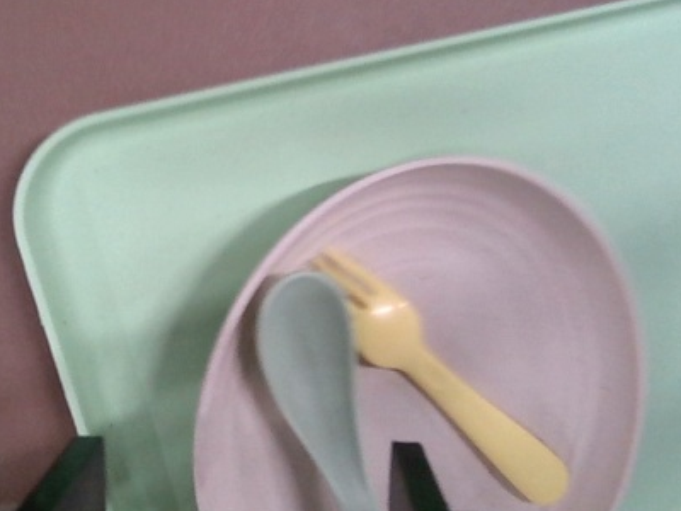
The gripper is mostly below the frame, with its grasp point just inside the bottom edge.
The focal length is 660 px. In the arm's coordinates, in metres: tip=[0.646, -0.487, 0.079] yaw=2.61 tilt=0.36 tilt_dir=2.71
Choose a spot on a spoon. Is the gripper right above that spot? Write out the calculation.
Spoon: pixel (303, 324)
Spot straight below the gripper: (197, 423)
Gap right in the picture ≈ 0.039 m
Gap up in the picture ≈ 0.029 m
Picture right, in the arm's axes = (cos(yaw), sin(yaw)) = (cos(2.61), sin(2.61)) = (-0.862, 0.507)
Picture up, in the arm's axes = (-sin(yaw), cos(yaw)) = (-0.507, -0.862)
Move = gap right · picture right + gap up · picture up = 0.039 · (-0.862, 0.507) + 0.029 · (-0.507, -0.862) = (-0.048, -0.005) m
Goal = tip + move = (0.646, -0.487) + (-0.048, -0.005) = (0.598, -0.492) m
Distance to move = √((-0.048)² + (-0.005)²) = 0.048 m
Lined up (within 0.02 m)? 0.048 ≥ 0.02, so no
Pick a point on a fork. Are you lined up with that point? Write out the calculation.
Fork: pixel (387, 321)
Spot straight below the gripper: (197, 423)
Gap right in the picture ≈ 0.076 m
Gap up in the picture ≈ 0.026 m
Picture right, in the arm's axes = (cos(yaw), sin(yaw)) = (cos(2.61), sin(2.61)) = (-0.862, 0.507)
Picture up, in the arm's axes = (-sin(yaw), cos(yaw)) = (-0.507, -0.862)
Move = gap right · picture right + gap up · picture up = 0.076 · (-0.862, 0.507) + 0.026 · (-0.507, -0.862) = (-0.079, 0.016) m
Goal = tip + move = (0.646, -0.487) + (-0.079, 0.016) = (0.567, -0.471) m
Distance to move = √((-0.079)² + 0.016²) = 0.081 m
Lined up (within 0.02 m)? 0.081 ≥ 0.02, so no
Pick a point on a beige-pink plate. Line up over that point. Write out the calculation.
Beige-pink plate: pixel (515, 281)
Spot straight below the gripper: (197, 423)
Gap right in the picture ≈ 0.138 m
Gap up in the picture ≈ 0.037 m
Picture right, in the arm's axes = (cos(yaw), sin(yaw)) = (cos(2.61), sin(2.61)) = (-0.862, 0.507)
Picture up, in the arm's axes = (-sin(yaw), cos(yaw)) = (-0.507, -0.862)
Move = gap right · picture right + gap up · picture up = 0.138 · (-0.862, 0.507) + 0.037 · (-0.507, -0.862) = (-0.138, 0.038) m
Goal = tip + move = (0.646, -0.487) + (-0.138, 0.038) = (0.508, -0.449) m
Distance to move = √((-0.138)² + 0.038²) = 0.143 m
Lined up already (within 0.02 m)? 0.143 ≥ 0.02, so no
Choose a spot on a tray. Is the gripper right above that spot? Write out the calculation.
Tray: pixel (666, 108)
Spot straight below the gripper: (197, 423)
Gap right in the picture ≈ 0.233 m
Gap up in the picture ≈ 0.113 m
Picture right, in the arm's axes = (cos(yaw), sin(yaw)) = (cos(2.61), sin(2.61)) = (-0.862, 0.507)
Picture up, in the arm's axes = (-sin(yaw), cos(yaw)) = (-0.507, -0.862)
Move = gap right · picture right + gap up · picture up = 0.233 · (-0.862, 0.507) + 0.113 · (-0.507, -0.862) = (-0.258, 0.021) m
Goal = tip + move = (0.646, -0.487) + (-0.258, 0.021) = (0.388, -0.466) m
Distance to move = √((-0.258)² + 0.021²) = 0.259 m
Lined up (within 0.02 m)? 0.259 ≥ 0.02, so no
